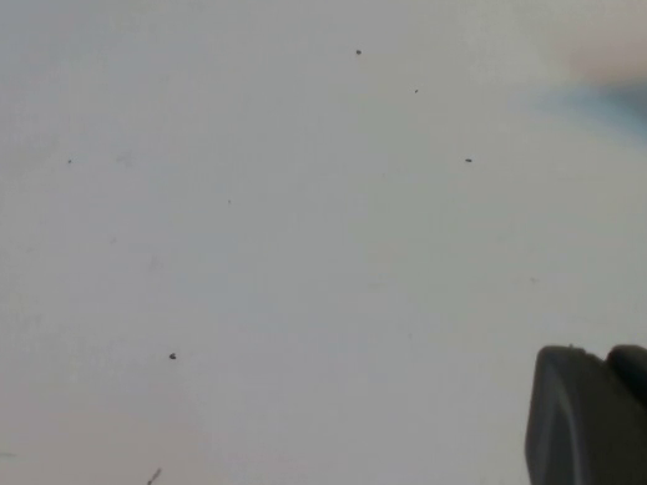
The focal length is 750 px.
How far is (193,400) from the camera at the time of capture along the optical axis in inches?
10.49

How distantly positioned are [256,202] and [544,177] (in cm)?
12.2

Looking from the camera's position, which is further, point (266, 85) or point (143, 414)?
point (266, 85)

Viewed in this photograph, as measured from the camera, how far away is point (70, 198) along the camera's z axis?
1.119ft

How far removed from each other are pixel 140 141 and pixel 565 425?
30.2 cm

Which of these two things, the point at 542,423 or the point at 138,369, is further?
the point at 138,369

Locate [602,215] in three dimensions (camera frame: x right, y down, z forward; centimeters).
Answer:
(10.9, -1.1, 30.0)

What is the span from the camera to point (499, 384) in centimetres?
25.5

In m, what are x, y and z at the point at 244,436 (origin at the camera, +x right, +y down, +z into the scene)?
(-0.027, 0.066, 0.255)

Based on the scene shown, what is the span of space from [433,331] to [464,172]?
0.08 metres

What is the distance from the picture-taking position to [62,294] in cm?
30.5

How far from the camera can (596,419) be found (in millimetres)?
89

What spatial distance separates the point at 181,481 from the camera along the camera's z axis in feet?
0.81

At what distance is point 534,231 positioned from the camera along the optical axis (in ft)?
0.98

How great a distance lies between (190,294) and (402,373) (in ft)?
0.30

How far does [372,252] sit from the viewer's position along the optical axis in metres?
0.30

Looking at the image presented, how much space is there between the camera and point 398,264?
29.5cm

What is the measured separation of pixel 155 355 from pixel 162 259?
1.85 inches

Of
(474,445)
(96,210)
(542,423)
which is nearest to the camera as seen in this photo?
(542,423)

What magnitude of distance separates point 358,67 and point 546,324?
0.17m

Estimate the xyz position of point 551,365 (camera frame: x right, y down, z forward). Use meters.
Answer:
(0.032, 0.017, 0.107)

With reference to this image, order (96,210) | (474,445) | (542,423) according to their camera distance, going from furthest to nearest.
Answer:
1. (96,210)
2. (474,445)
3. (542,423)
